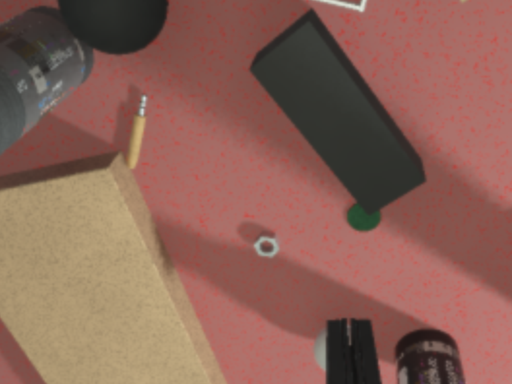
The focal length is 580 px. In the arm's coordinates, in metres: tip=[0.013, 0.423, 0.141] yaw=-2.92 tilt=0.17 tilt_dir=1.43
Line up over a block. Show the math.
Block: at (338, 113)
Going straight down, the gripper lands at: (349, 103)
Offset right in the image ≈ -0.005 m
Offset up in the image ≈ -0.006 m
Image right, in the arm's axes = (cos(yaw), sin(yaw)) = (cos(-2.92), sin(-2.92)) = (-0.976, -0.220)
Image up, in the arm's axes = (-sin(yaw), cos(yaw)) = (0.220, -0.976)
Move = offset right · image right + offset up · image up = -0.005 · (-0.976, -0.220) + (-0.006) · (0.220, -0.976) = (0.004, 0.007) m
Goal = tip + move = (0.013, 0.423) + (0.004, 0.007) = (0.017, 0.430) m
Distance to move = √(0.004² + 0.007²) = 0.008 m
Lined up before moving (within 0.02 m)? 0.008 < 0.02, so yes
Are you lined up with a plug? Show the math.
Plug: at (136, 134)
Going straight down, the gripper lands at: (349, 103)
Offset right in the image ≈ -0.136 m
Offset up in the image ≈ -0.031 m
Image right, in the arm's axes = (cos(yaw), sin(yaw)) = (cos(-2.92), sin(-2.92)) = (-0.976, -0.220)
Image up, in the arm's axes = (-sin(yaw), cos(yaw)) = (0.220, -0.976)
Move = offset right · image right + offset up · image up = -0.136 · (-0.976, -0.220) + (-0.031) · (0.220, -0.976) = (0.126, 0.060) m
Goal = tip + move = (0.013, 0.423) + (0.126, 0.060) = (0.139, 0.483) m
Distance to move = √(0.126² + 0.060²) = 0.140 m
Lined up (within 0.02 m)? 0.140 ≥ 0.02, so no
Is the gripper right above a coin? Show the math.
Coin: at (363, 222)
Going straight down, the gripper lands at: (349, 103)
Offset right in the image ≈ 0.013 m
Offset up in the image ≈ -0.096 m
Image right, in the arm's axes = (cos(yaw), sin(yaw)) = (cos(-2.92), sin(-2.92)) = (-0.976, -0.220)
Image up, in the arm's axes = (-sin(yaw), cos(yaw)) = (0.220, -0.976)
Move = offset right · image right + offset up · image up = 0.013 · (-0.976, -0.220) + (-0.096) · (0.220, -0.976) = (-0.034, 0.091) m
Goal = tip + move = (0.013, 0.423) + (-0.034, 0.091) = (-0.021, 0.514) m
Distance to move = √((-0.034)² + 0.091²) = 0.097 m
Lined up (within 0.02 m)? 0.097 ≥ 0.02, so no
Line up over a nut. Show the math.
Nut: at (266, 249)
Going straight down, the gripper lands at: (349, 103)
Offset right in the image ≈ -0.057 m
Offset up in the image ≈ -0.120 m
Image right, in the arm's axes = (cos(yaw), sin(yaw)) = (cos(-2.92), sin(-2.92)) = (-0.976, -0.220)
Image up, in the arm's axes = (-sin(yaw), cos(yaw)) = (0.220, -0.976)
Move = offset right · image right + offset up · image up = -0.057 · (-0.976, -0.220) + (-0.120) · (0.220, -0.976) = (0.029, 0.130) m
Goal = tip + move = (0.013, 0.423) + (0.029, 0.130) = (0.042, 0.553) m
Distance to move = √(0.029² + 0.130²) = 0.133 m
Lined up before moving (within 0.02 m)? 0.133 ≥ 0.02, so no
